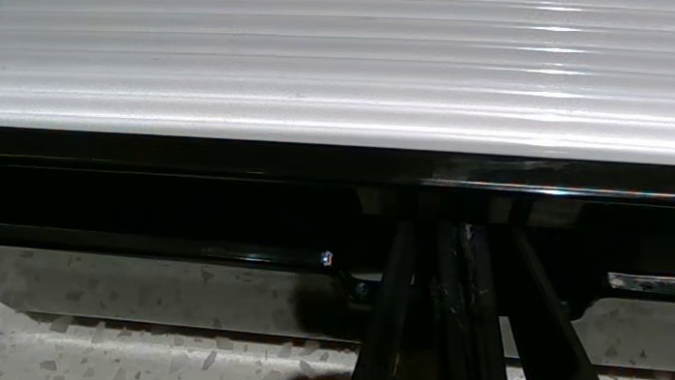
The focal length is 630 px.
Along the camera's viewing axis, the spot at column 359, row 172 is 0.100 m out.
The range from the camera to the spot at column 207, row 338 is 0.159 m.
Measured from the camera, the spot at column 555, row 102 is 0.102 m away.
